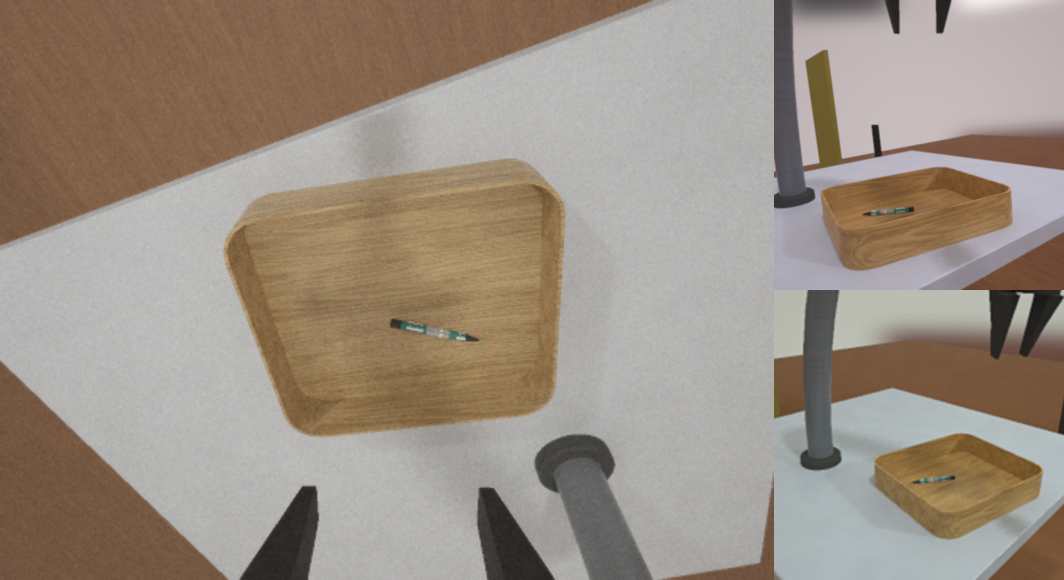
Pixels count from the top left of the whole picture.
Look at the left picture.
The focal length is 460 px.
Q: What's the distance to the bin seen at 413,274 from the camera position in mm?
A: 418 millimeters
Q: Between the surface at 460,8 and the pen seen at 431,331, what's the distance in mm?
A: 679 millimeters
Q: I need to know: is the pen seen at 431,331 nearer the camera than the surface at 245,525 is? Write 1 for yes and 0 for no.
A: 1
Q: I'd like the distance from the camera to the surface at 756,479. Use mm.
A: 583 millimeters
